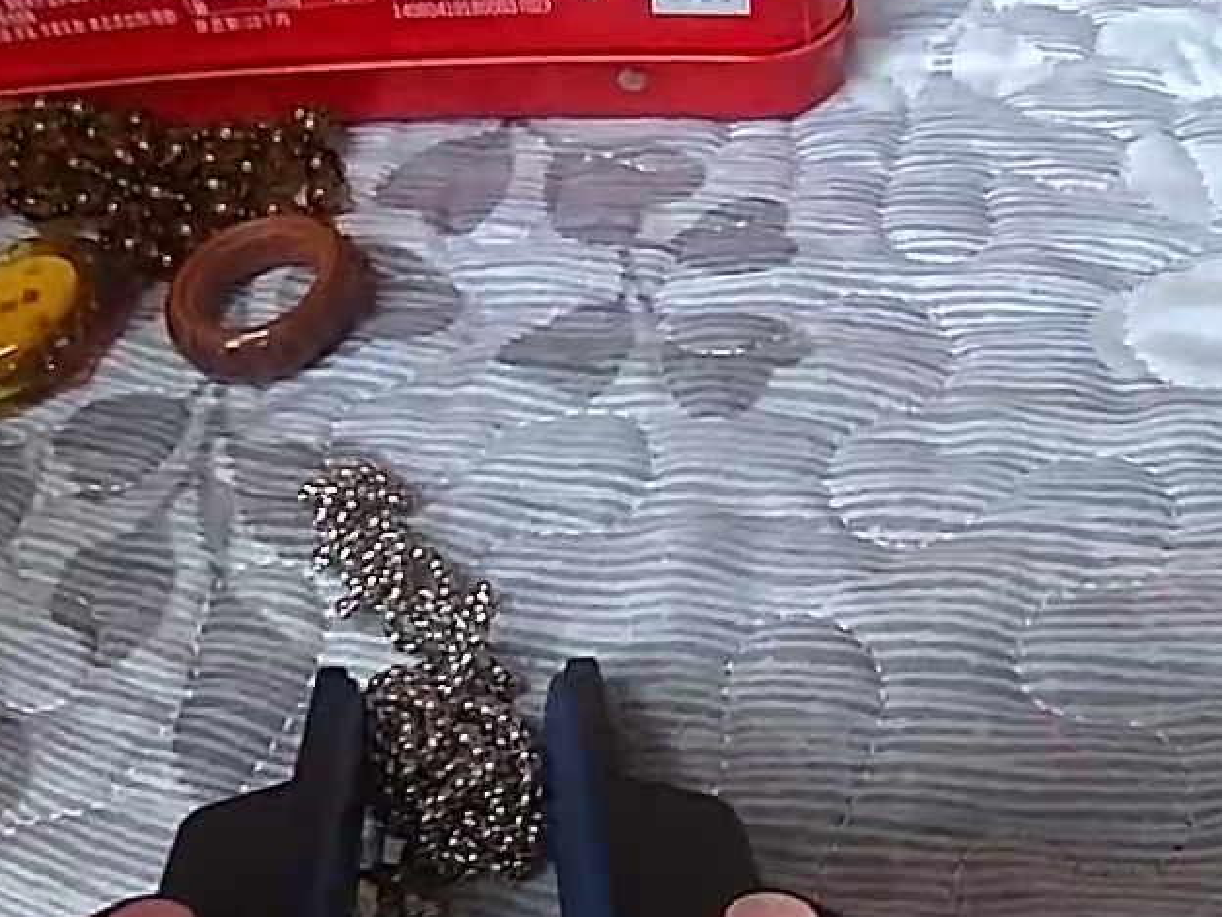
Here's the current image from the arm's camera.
[request] will need to grip the jewelry seen at (285,240), how wide is it
(Unit: mm)
[reply] 29
[request] Say which is more distant from the camera: the jewelry seen at (285,240) or the grey leaf-patterned quilted cloth seen at (1193,485).
[reply] jewelry
